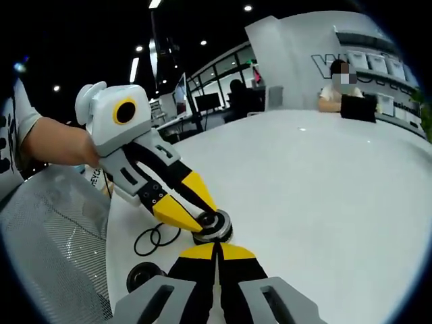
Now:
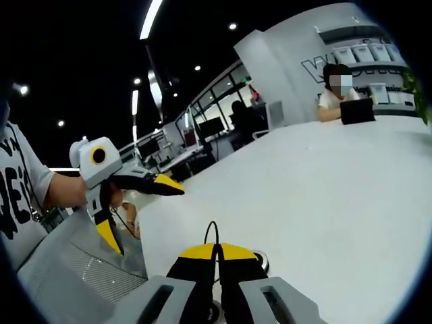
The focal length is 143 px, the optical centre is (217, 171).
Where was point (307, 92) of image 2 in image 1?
[311, 84]
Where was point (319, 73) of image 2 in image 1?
[327, 69]
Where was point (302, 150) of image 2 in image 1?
[294, 130]
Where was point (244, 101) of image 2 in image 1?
[245, 82]
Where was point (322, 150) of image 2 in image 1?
[316, 134]
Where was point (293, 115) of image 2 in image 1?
[293, 102]
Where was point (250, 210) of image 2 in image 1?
[226, 175]
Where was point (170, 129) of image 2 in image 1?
[166, 100]
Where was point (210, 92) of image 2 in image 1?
[213, 68]
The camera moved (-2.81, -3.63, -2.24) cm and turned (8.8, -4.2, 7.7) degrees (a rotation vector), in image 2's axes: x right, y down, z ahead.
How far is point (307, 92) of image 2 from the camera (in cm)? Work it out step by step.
Same point in image 1: (311, 84)
Lens distortion: too large to triangulate
Depth by eye ≈ 167.4 cm
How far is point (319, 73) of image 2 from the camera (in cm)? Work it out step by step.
Same point in image 1: (327, 69)
Lens distortion: too large to triangulate
Depth by eye ≈ 133.8 cm
